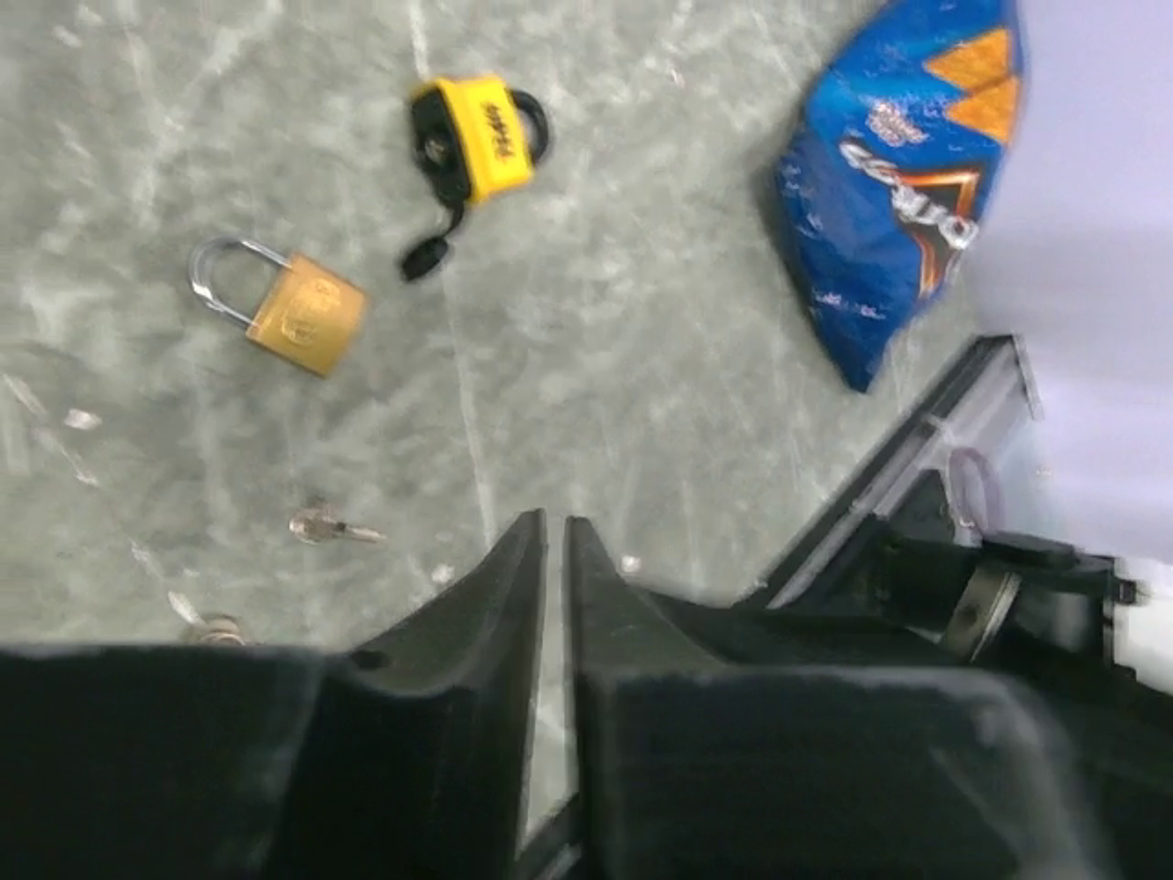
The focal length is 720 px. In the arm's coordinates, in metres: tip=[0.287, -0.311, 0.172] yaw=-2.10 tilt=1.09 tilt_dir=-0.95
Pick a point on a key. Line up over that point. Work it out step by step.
Key: pixel (332, 528)
Spot straight below the gripper: (318, 508)
Offset right in the picture ≈ 0.007 m
Offset up in the picture ≈ -0.008 m
Picture right, in the arm's axes = (cos(yaw), sin(yaw)) = (cos(-2.10), sin(-2.10)) = (-0.505, -0.863)
Picture up, in the arm's axes = (-sin(yaw), cos(yaw)) = (0.863, -0.505)
Move = offset right * picture right + offset up * picture up = 0.007 * (-0.505, -0.863) + (-0.008) * (0.863, -0.505) = (-0.010, -0.002) m
Goal = tip + move = (0.287, -0.311) + (-0.010, -0.002) = (0.277, -0.313) m
Distance to move = sqrt((-0.010)^2 + (-0.002)^2) = 0.010 m
Already lined up (within 0.02 m)? 0.010 < 0.02, so yes
